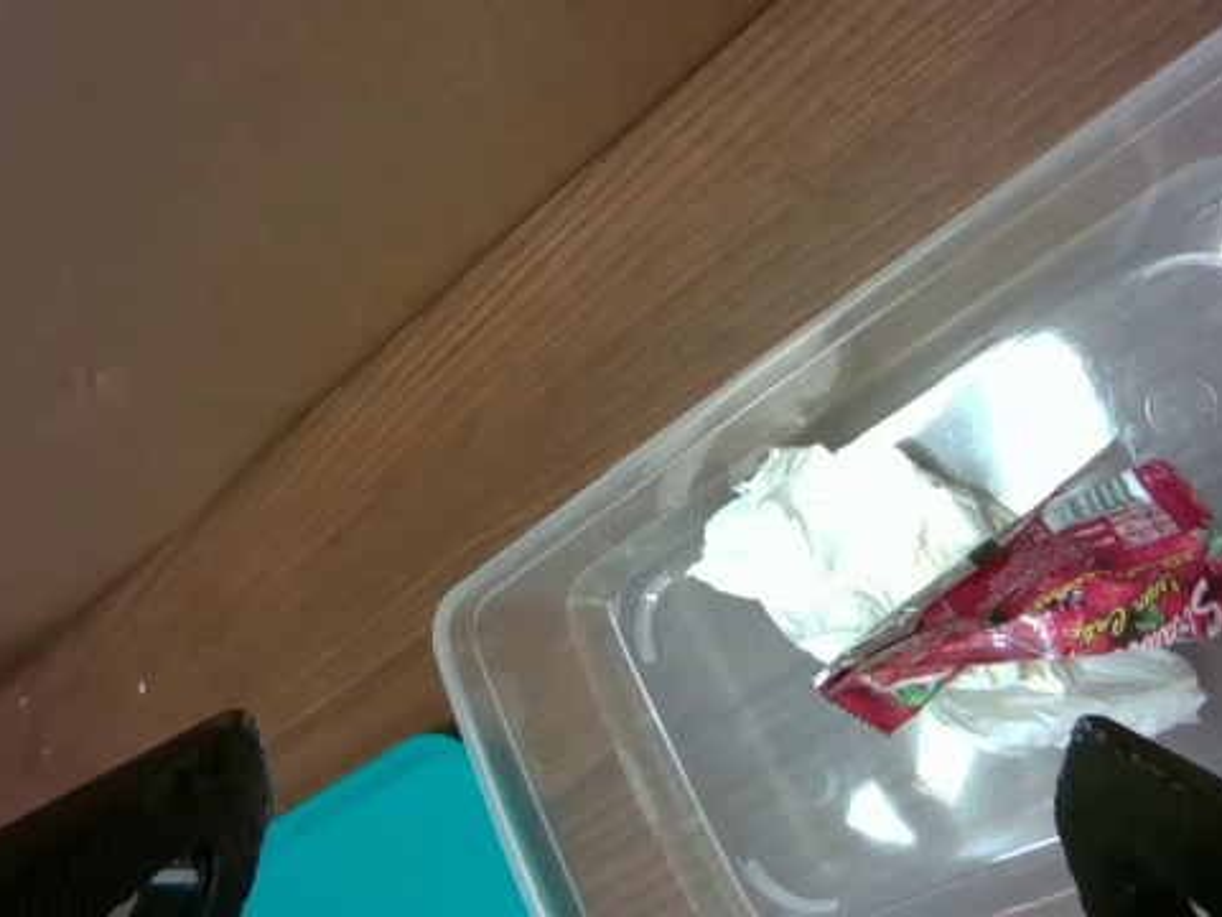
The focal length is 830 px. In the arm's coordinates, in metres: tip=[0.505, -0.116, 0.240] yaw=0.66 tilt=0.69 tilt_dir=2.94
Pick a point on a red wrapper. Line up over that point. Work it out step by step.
Red wrapper: at (1111, 576)
Spot straight below the gripper: (942, 606)
Offset right in the image ~ 0.047 m
Offset up in the image ~ 0.010 m
Image right, in the arm's axes = (cos(yaw), sin(yaw)) = (cos(0.66), sin(0.66)) = (0.790, 0.613)
Image up, in the arm's axes = (-sin(yaw), cos(yaw)) = (-0.613, 0.790)
Move = offset right * image right + offset up * image up = 0.047 * (0.790, 0.613) + 0.010 * (-0.613, 0.790) = (0.031, 0.037) m
New position = tip + move = (0.505, -0.116) + (0.031, 0.037) = (0.536, -0.079) m
Distance to move = sqrt(0.031**2 + 0.037**2) = 0.048 m
Lined up already (within 0.02 m)? 0.048 >= 0.02, so no
